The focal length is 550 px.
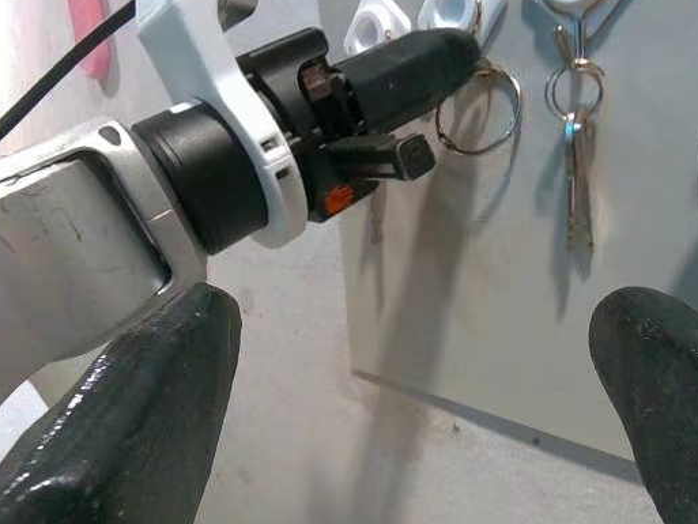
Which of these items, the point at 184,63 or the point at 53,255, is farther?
the point at 184,63

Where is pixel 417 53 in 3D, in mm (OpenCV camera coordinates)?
(26, -78, 207)

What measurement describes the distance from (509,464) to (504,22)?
0.208 metres

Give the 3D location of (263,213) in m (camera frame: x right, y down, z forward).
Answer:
(-0.029, -0.016, 0.188)

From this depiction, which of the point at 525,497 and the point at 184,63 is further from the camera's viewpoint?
the point at 525,497

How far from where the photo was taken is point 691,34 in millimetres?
172

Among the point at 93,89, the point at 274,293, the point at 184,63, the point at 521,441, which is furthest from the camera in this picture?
the point at 93,89

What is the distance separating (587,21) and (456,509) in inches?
10.21

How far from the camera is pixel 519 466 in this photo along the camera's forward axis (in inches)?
10.57

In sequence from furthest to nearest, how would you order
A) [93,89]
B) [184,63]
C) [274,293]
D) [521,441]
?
1. [93,89]
2. [274,293]
3. [521,441]
4. [184,63]

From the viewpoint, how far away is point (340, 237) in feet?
1.170

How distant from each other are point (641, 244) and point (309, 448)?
326 mm

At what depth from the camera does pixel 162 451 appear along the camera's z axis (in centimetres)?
6.7

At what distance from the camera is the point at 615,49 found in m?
0.191

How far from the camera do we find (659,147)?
0.184 m

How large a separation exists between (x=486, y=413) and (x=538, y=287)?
3.24 inches

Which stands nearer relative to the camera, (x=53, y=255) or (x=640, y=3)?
(x=53, y=255)

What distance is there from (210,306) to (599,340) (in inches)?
2.69

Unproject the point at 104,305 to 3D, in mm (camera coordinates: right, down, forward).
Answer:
(-66, 12, 153)

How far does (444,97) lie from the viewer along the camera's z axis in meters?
0.220

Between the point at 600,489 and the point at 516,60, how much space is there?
7.36 inches

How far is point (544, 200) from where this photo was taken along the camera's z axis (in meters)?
0.224

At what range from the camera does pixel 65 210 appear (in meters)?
0.145
